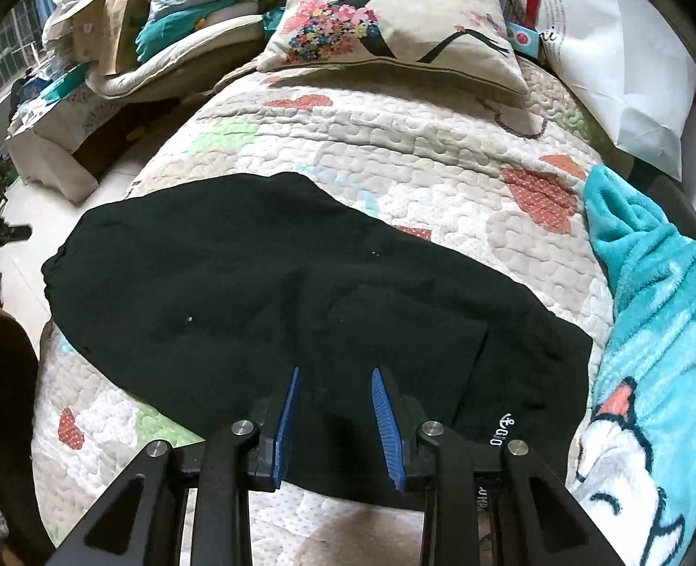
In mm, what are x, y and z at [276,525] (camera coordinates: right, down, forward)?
(-43, 153, 130)

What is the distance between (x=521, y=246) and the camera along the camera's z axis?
0.759 ft

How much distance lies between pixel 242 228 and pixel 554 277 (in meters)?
0.28

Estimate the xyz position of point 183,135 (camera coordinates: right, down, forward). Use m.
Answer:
(-0.231, -0.215, 0.326)

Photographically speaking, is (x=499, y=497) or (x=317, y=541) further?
(x=317, y=541)

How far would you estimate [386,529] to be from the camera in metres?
0.13

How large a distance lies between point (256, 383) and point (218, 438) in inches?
4.03

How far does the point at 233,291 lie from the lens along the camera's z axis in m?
0.19

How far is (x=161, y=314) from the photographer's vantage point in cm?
18.7

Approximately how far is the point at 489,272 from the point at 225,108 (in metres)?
0.41

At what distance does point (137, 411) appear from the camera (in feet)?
0.53

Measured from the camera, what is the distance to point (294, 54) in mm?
315

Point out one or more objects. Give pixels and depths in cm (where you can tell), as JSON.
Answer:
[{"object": "floral pillow", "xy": [385, 25]}, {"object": "teal blanket", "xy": [653, 326]}, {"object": "quilted bed", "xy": [385, 152], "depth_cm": 28.6}, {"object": "black pants", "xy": [291, 293], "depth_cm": 19.2}, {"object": "white bag", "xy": [620, 68]}]

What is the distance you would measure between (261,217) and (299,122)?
15.5 centimetres

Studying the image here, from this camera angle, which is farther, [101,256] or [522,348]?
[101,256]

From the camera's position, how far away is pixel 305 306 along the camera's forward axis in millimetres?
188

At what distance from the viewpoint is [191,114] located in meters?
0.99

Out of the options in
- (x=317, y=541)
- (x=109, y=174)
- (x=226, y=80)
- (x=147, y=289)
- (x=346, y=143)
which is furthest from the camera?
(x=109, y=174)
